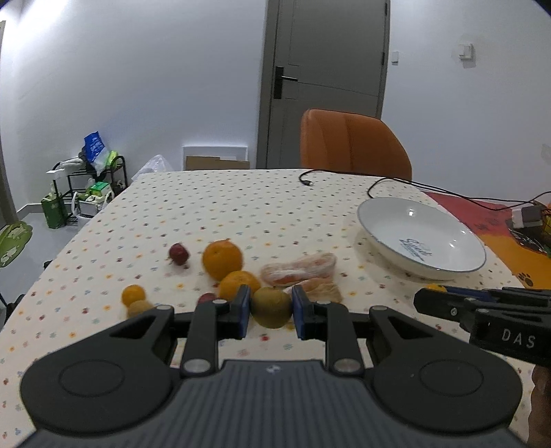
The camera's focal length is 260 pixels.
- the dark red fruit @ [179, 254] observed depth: 10.5 inches
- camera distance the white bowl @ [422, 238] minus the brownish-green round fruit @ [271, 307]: 9.0 inches
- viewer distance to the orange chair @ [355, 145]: 30.9 inches
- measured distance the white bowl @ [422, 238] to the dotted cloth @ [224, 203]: 12.9 inches
